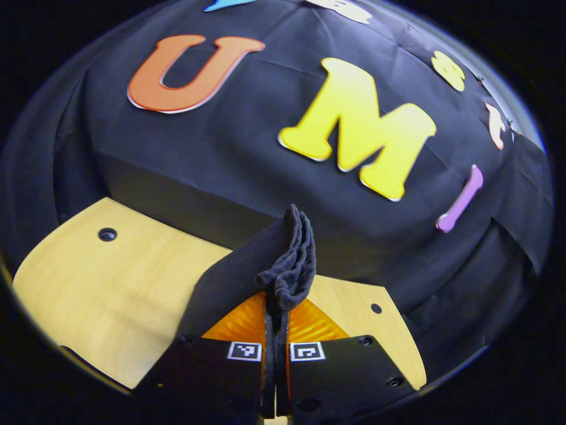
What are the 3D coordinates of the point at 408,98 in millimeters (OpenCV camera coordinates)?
(313, -325, 308)

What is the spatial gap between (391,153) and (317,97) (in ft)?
0.729

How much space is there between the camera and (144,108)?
0.945 feet

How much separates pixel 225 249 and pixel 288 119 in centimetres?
43.3

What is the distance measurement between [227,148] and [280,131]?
0.384 feet

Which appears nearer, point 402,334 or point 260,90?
point 260,90

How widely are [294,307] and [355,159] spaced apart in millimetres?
374

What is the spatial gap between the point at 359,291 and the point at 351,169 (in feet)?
1.545

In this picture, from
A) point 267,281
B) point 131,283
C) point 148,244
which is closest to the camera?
point 267,281

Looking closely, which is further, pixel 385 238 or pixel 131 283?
pixel 385 238

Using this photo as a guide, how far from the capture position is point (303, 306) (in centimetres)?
11.0

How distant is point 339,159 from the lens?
38.2 centimetres

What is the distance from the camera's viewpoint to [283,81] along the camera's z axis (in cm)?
30.2

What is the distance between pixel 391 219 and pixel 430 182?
0.578ft

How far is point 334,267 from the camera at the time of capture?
0.545 metres

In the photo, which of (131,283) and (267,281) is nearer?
(267,281)

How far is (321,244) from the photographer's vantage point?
1.619 feet

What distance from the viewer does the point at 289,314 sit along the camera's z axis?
0.100 metres

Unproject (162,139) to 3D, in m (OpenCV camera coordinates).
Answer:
(-0.273, -0.191, 0.335)

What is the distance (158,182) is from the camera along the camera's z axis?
1.263 feet

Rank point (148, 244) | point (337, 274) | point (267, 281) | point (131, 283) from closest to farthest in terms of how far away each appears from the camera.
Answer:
1. point (267, 281)
2. point (131, 283)
3. point (148, 244)
4. point (337, 274)

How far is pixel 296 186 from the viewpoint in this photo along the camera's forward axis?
1.344 ft

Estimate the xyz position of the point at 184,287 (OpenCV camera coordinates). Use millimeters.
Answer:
(-221, 192, 353)
